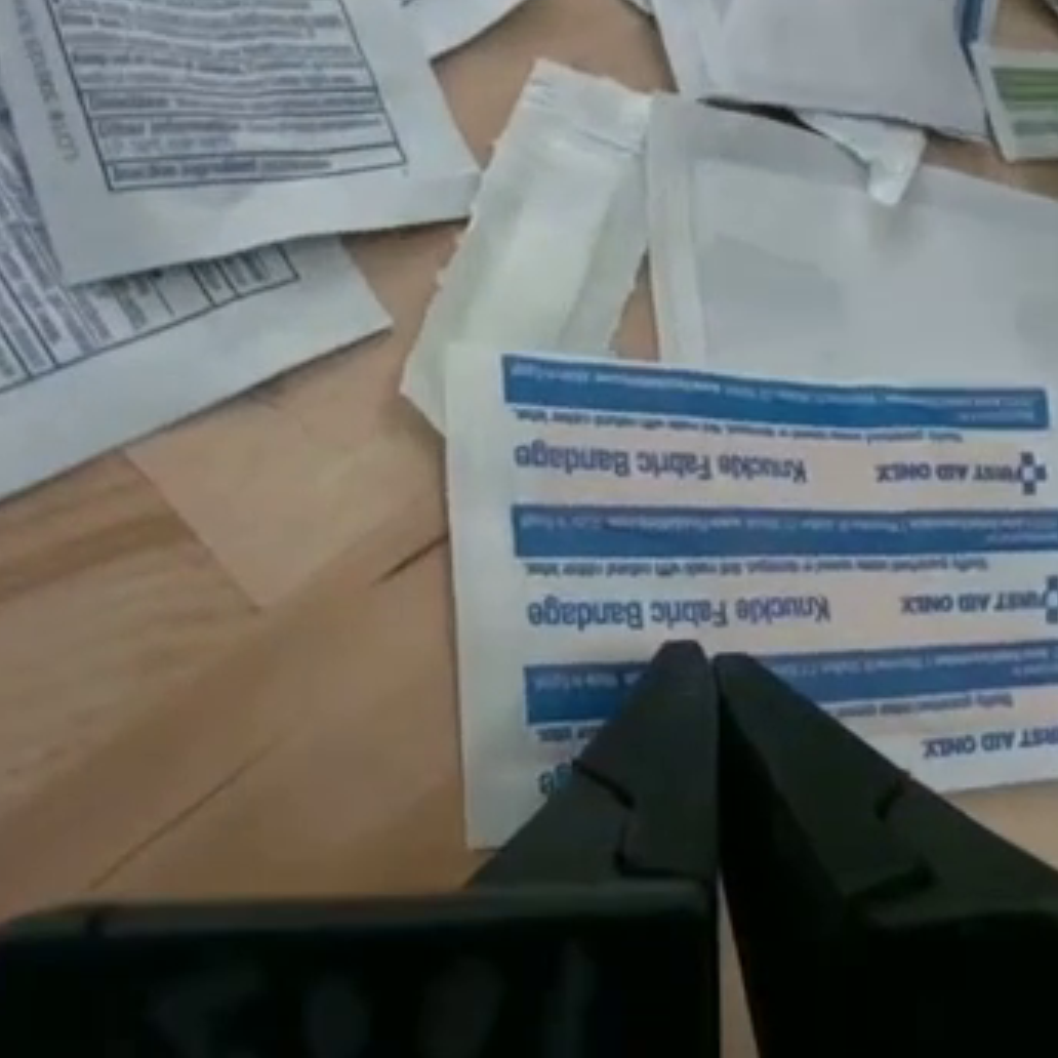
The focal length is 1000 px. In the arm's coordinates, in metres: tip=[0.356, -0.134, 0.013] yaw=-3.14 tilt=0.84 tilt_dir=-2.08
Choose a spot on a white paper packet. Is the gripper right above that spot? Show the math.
White paper packet: pixel (235, 124)
Going straight down, the gripper lands at: (703, 698)
Gap right in the image ≈ -0.058 m
Gap up in the image ≈ 0.059 m
Image right, in the arm's axes = (cos(yaw), sin(yaw)) = (cos(-3.14), sin(-3.14)) = (-1.000, -0.002)
Image up, in the arm's axes = (-sin(yaw), cos(yaw)) = (0.002, -1.000)
Move = gap right · image right + gap up · image up = -0.058 · (-1.000, -0.002) + 0.059 · (0.002, -1.000) = (0.058, -0.059) m
Goal = tip + move = (0.356, -0.134) + (0.058, -0.059) = (0.414, -0.193) m
Distance to move = √(0.058² + (-0.059)²) = 0.083 m
Lined up (within 0.02 m)? 0.083 ≥ 0.02, so no
